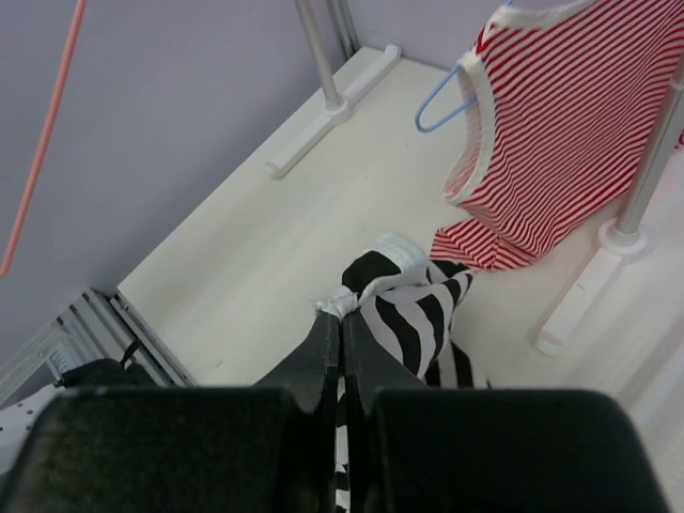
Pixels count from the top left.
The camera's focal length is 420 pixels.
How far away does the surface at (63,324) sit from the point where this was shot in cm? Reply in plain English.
The picture puts the surface at (63,324) at a depth of 74.2 centimetres.

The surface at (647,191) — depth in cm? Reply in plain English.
The estimated depth of the surface at (647,191) from the camera is 44.2 centimetres.

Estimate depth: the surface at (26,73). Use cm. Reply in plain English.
From where the picture was taken, the surface at (26,73) is about 54.7 centimetres away.

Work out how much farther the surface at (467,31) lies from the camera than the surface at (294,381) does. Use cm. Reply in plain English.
The difference in camera distance, the surface at (467,31) minus the surface at (294,381), is 61.2 centimetres.

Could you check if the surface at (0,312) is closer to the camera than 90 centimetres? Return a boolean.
true

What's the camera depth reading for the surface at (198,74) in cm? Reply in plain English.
The surface at (198,74) appears at a camera distance of 71.7 centimetres.

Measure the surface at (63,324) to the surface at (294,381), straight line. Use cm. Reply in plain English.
As the crow flies, the surface at (63,324) to the surface at (294,381) is 83.0 centimetres.

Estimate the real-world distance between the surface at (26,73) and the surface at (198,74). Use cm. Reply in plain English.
The distance from the surface at (26,73) to the surface at (198,74) is 25.0 centimetres.

